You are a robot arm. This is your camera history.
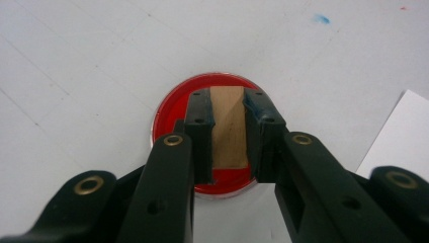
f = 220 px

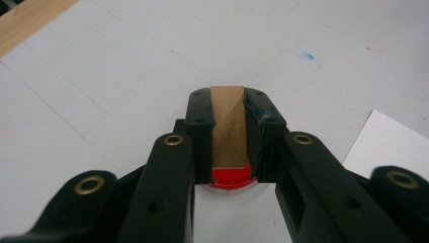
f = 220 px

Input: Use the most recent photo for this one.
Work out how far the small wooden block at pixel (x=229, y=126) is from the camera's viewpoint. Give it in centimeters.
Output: Maybe 10.0 centimetres.
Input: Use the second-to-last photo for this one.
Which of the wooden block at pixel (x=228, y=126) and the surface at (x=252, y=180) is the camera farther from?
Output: The surface at (x=252, y=180), by depth.
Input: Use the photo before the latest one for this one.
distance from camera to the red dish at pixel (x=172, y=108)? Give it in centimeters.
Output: Roughly 14.0 centimetres.
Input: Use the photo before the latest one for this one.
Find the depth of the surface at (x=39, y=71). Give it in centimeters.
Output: 17.3 centimetres, roughly.
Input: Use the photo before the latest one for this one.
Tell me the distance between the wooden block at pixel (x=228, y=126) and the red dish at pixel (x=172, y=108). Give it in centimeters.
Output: About 5.3 centimetres, straight-line.
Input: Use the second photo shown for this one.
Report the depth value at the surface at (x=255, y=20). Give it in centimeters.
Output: It's about 24.0 centimetres away.
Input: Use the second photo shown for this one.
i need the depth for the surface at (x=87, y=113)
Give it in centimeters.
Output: The depth is 20.8 centimetres.
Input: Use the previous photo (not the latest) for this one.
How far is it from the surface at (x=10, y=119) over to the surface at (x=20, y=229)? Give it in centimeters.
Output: Best guess: 7.9 centimetres.
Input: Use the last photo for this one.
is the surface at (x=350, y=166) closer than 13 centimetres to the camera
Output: No.
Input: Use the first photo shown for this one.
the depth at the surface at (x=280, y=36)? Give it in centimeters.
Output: 16.6 centimetres, roughly.
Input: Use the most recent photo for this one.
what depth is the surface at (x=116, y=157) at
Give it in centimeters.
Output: 18.9 centimetres or so.
